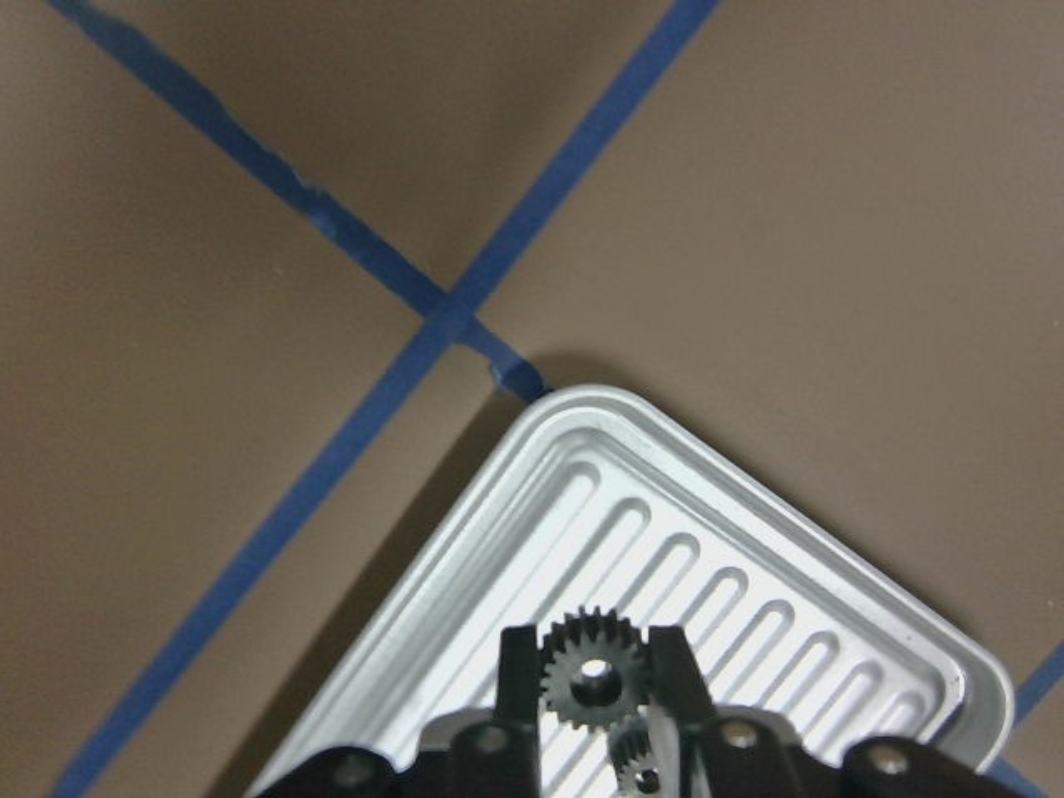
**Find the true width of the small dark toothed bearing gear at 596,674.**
1.9 centimetres

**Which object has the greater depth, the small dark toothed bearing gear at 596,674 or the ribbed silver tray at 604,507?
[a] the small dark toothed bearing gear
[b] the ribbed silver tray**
b

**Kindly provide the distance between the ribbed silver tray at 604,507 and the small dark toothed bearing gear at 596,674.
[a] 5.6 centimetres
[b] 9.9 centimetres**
b

